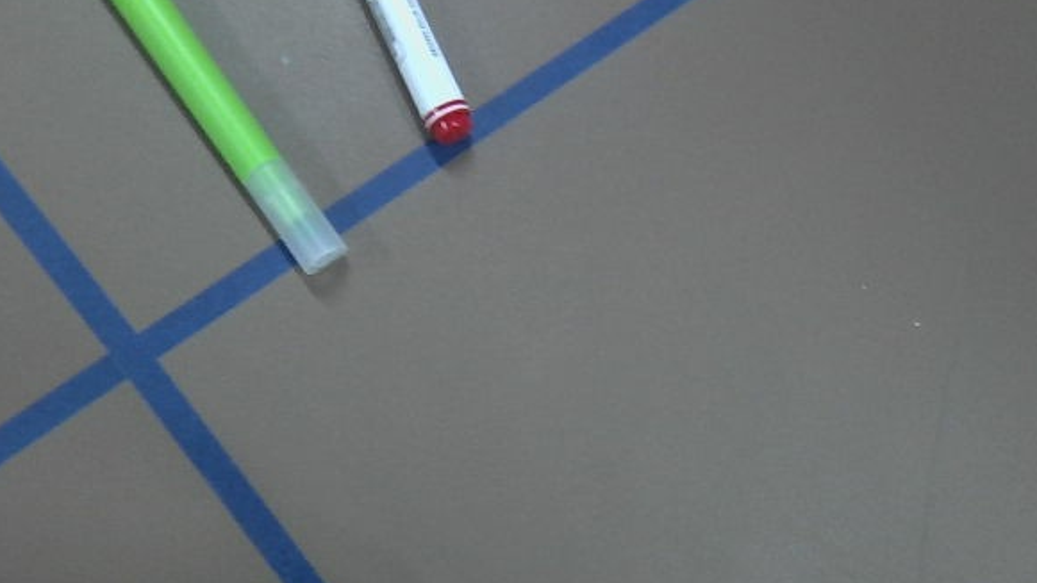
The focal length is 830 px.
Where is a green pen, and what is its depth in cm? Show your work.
Position in the image: (184, 61)
Edge pixels: (193, 113), (231, 86)
Apparent size = √((231 − 193)² + (113 − 86)²) = 47 px
Real size ≈ 1.5 cm
Depth = focal length × real size ÷ apparent size = 830 × 1.5 ÷ 47 = 26.5 cm
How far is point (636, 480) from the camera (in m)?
0.282
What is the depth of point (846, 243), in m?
0.305
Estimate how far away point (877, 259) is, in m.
0.307
